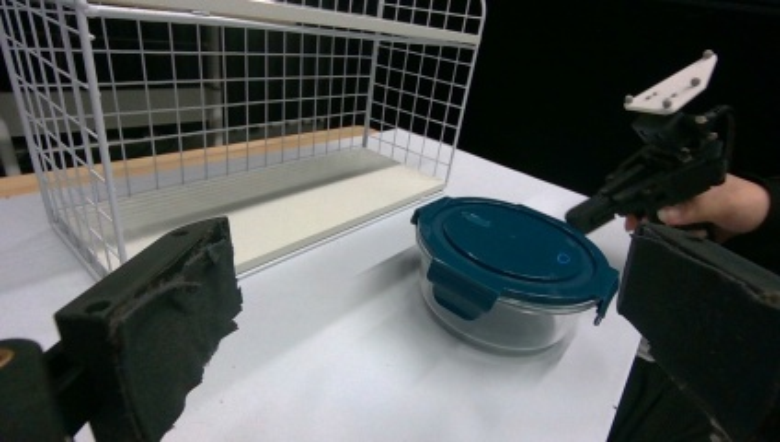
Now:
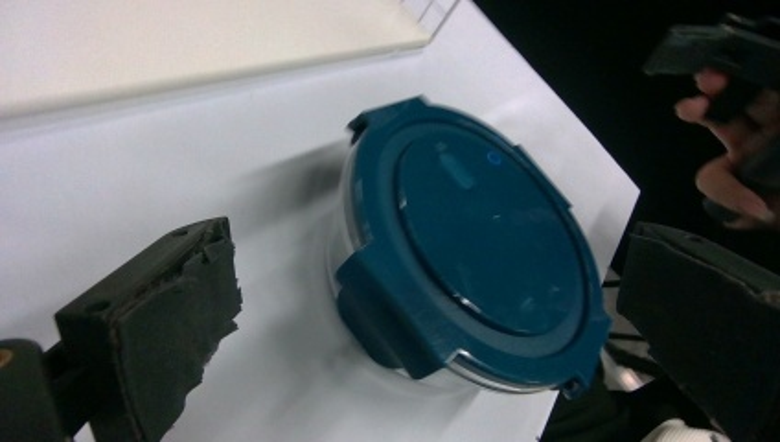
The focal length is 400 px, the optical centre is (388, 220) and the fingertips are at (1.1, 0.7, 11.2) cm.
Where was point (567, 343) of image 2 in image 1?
[587, 281]
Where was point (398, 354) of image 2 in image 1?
[474, 303]
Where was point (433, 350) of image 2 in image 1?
[489, 289]
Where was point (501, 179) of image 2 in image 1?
[509, 219]
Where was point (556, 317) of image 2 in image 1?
[572, 270]
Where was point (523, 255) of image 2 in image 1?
[534, 247]
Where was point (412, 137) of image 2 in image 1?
[447, 213]
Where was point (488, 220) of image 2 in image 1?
[508, 238]
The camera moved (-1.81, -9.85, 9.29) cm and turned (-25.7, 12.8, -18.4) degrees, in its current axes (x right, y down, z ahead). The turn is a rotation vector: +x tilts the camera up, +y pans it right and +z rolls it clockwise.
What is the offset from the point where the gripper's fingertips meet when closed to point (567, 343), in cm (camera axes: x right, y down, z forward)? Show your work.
In image 1: (587, 281)
Lens distortion: small
Without the rotation = (587, 281) rotated by (25.7, -12.8, 18.4) degrees = (487, 145)
Parallax in y = 145 - 343 = -198 px
Pixels from centre = 145 - 220 = -75 px
Depth = (focal length * move down - pixels from centre * move ahead) / parallax = (400 * (-9.85) - (-75) * 9.29) / (-198) = (-3940 - (-696.75)) / (-198) = -3243.25 / (-198) = 16.4 cm
Right of the camera = (x - centre x) * depth / focal length = (567 - 388) * 16.4 / 400 = 7.3 cm
Down from the camera = (y - centre y) * depth / focal length = (343 - 220) * 16.4 / 400 = 5.0 cm
From the fingertips = (right, down, depth) - fingertips = (7.3, 5.0, 16.4) - (1.1, 0.7, 11.2) = (6.2, 4.3, 5.2) cm
Between the fingers? no
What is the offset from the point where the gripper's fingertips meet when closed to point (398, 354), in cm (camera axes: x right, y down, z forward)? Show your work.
In image 1: (474, 303)
Lens distortion: small
Without the rotation = (474, 303) rotated by (25.7, -12.8, 18.4) degrees = (382, 131)
Parallax in y = 131 - 354 = -223 px
Pixels from centre = 131 - 220 = -89 px
Depth = (focal length * move down - pixels from centre * move ahead) / parallax = (400 * (-9.85) - (-89) * 9.29) / (-223) = (-3940 - (-826.81)) / (-223) = -3113.19 / (-223) = 14.0 cm
Right of the camera = (x - centre x) * depth / focal length = (398 - 388) * 14.0 / 400 = 0.3 cm
Down from the camera = (y - centre y) * depth / focal length = (354 - 220) * 14.0 / 400 = 4.7 cm
From the fingertips = (right, down, depth) - fingertips = (0.3, 4.7, 14.0) - (1.1, 0.7, 11.2) = (-0.8, 4.0, 2.8) cm
Between the fingers? no
